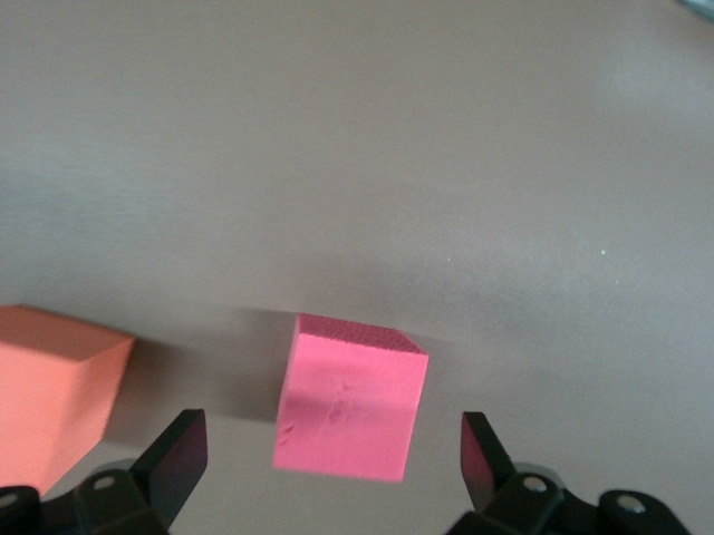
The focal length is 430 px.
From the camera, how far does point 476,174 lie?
255 millimetres

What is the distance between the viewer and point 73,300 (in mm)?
227

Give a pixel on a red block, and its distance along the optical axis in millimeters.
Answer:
[351,397], 190 millimeters

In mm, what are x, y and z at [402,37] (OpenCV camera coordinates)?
(24, -133, 243)

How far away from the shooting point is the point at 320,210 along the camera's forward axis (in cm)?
24.3

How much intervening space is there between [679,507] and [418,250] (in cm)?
25.3

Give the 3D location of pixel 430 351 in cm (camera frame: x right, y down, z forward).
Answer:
(4.1, 4.7, 25.7)

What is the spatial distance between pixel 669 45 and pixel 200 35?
0.28m

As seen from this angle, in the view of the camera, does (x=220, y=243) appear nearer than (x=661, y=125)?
Yes

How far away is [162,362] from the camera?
23.5 centimetres

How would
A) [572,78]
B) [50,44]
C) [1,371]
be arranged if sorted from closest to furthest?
[1,371], [50,44], [572,78]

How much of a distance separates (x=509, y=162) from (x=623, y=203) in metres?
0.08

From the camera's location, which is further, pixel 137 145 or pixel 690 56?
pixel 690 56

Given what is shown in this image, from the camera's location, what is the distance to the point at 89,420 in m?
0.21

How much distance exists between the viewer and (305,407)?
0.19 m

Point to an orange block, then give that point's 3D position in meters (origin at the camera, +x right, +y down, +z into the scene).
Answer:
(50, 385), at (-0.124, 0.045, 0.172)

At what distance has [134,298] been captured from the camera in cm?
23.1

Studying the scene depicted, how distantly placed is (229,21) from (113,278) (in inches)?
5.92

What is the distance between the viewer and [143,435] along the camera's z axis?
0.774ft
